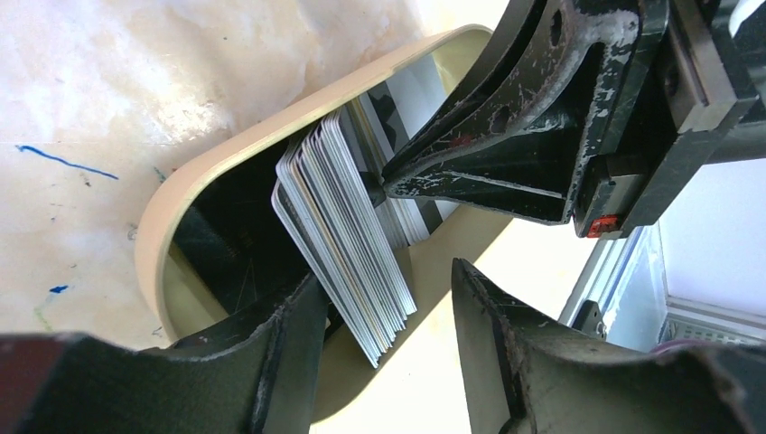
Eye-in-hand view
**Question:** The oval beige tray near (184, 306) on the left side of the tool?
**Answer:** yes

